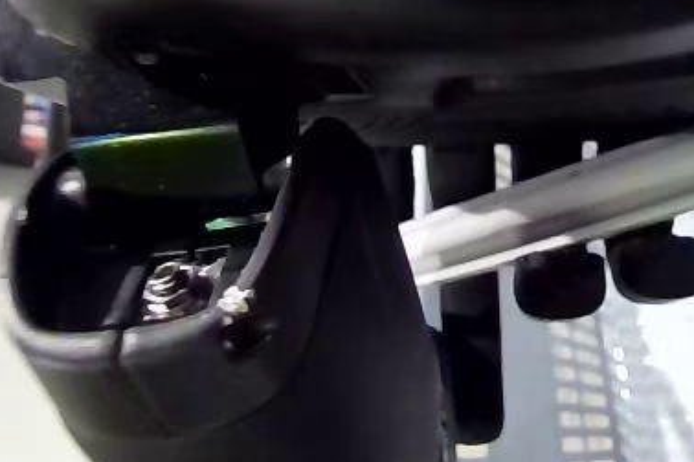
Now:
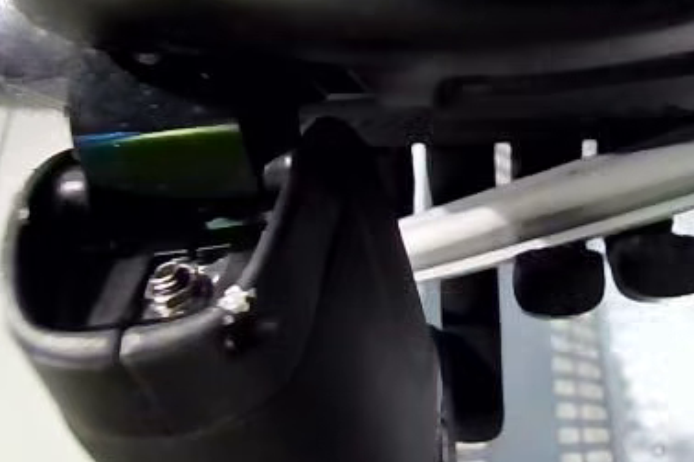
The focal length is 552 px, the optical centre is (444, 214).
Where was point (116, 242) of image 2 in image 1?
on the gripper
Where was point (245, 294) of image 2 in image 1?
on the gripper
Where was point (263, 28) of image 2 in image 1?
on the gripper
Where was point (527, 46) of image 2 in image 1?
on the gripper
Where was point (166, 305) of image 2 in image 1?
on the gripper
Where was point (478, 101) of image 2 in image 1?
on the gripper
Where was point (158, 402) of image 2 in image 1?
on the gripper
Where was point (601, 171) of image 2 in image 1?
moved
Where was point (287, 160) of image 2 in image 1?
on the gripper
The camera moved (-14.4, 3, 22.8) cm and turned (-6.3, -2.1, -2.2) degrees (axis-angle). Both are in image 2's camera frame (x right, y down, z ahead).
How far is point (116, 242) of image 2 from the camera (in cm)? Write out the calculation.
Match in image 1: it moves with the camera, so can't triangulate
Estimated depth ~ 5.9 cm
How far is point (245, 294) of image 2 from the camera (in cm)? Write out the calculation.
Match in image 1: it moves with the camera, so can't triangulate
Estimated depth ~ 4.7 cm
